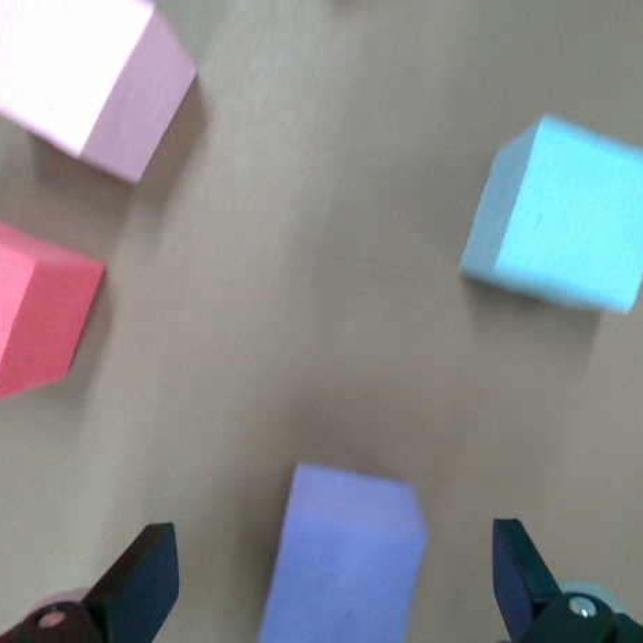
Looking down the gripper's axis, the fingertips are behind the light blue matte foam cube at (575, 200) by 0.052 m.
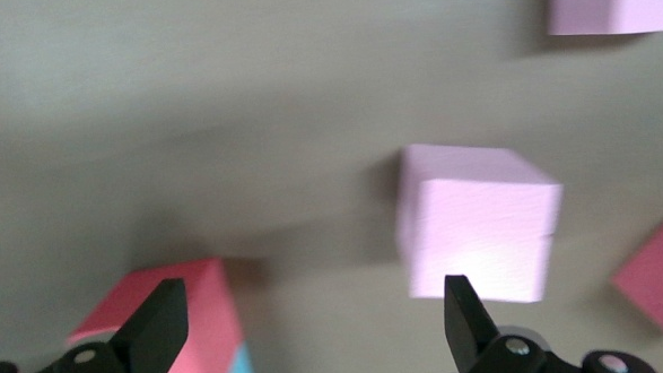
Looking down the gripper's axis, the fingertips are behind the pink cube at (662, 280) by 0.076 m.
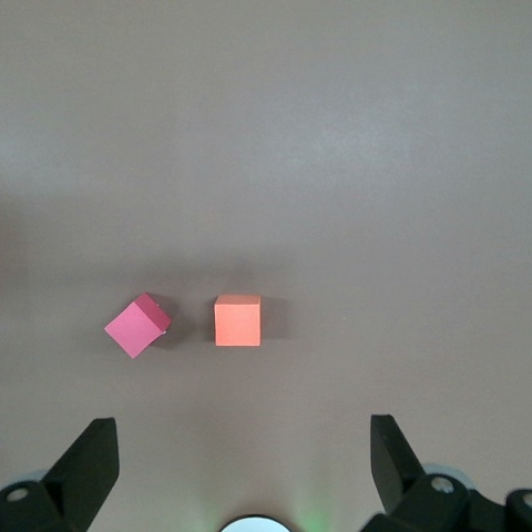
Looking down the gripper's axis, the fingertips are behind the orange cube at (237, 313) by 0.423 m.
